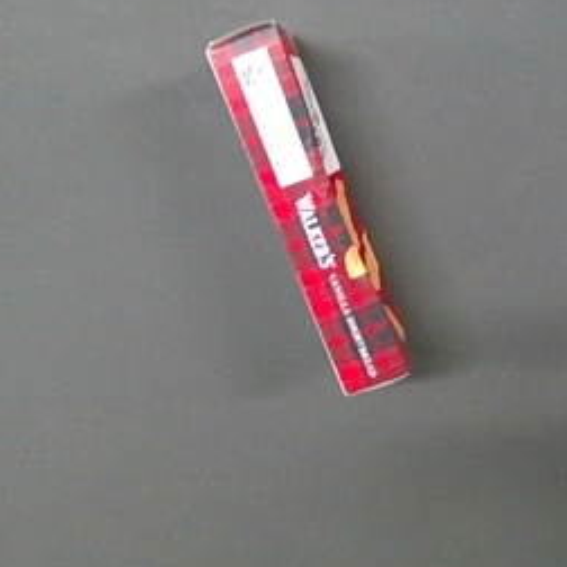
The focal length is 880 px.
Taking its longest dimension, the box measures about 21.7 centimeters.
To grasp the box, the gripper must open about 4.4 centimeters.
